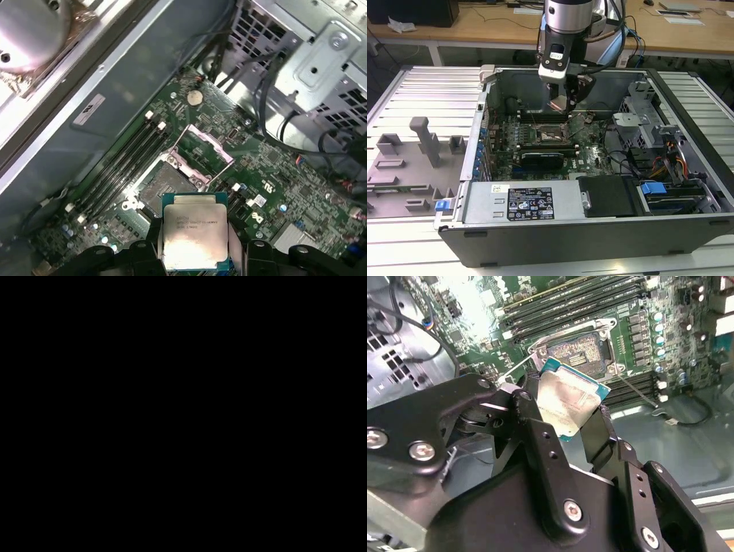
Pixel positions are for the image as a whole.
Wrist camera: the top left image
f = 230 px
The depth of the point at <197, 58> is 0.311 m.
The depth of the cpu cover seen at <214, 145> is 0.288 m.
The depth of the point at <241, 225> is 0.141 m.
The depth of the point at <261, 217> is 0.281 m.
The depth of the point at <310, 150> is 0.299 m.
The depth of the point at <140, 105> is 0.280 m.
